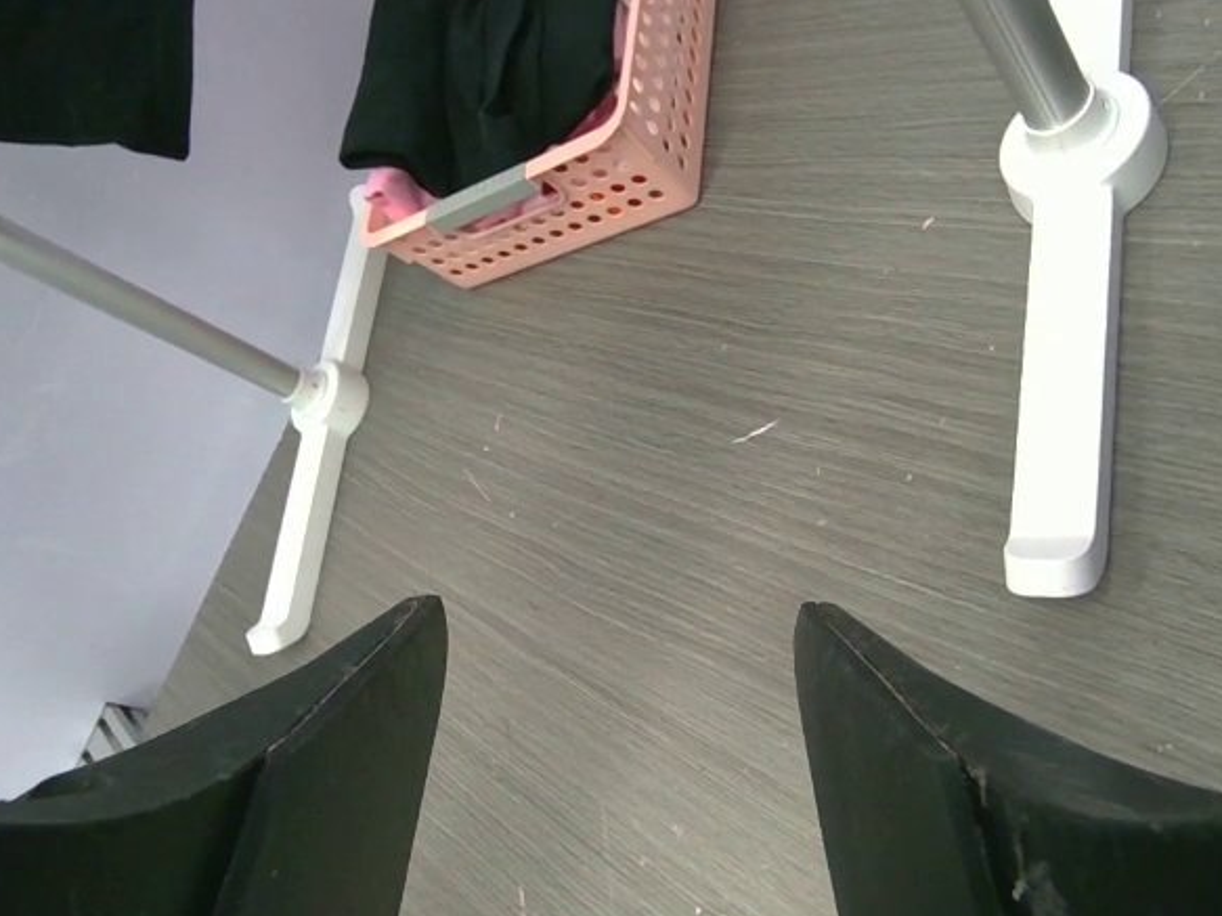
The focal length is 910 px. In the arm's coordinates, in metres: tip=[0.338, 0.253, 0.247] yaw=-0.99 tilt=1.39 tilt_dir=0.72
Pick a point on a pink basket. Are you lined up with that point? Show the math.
Pink basket: at (615, 181)
Where the gripper would land, going straight down: (1016, 802)
Error right in the image: about -0.132 m
Error up in the image: about 0.329 m
Image right, in the arm's axes = (cos(yaw), sin(yaw)) = (cos(-0.99), sin(-0.99)) = (0.549, -0.836)
Image up, in the arm's axes = (-sin(yaw), cos(yaw)) = (0.836, 0.549)
Move = error right * image right + error up * image up = -0.132 * (0.549, -0.836) + 0.329 * (0.836, 0.549) = (0.203, 0.291) m
Target = tip + move = (0.338, 0.253) + (0.203, 0.291) = (0.541, 0.544) m
Length of the move = sqrt(0.203^2 + 0.291^2) = 0.355 m
Lined up (within 0.02 m)? 0.355 >= 0.02, so no
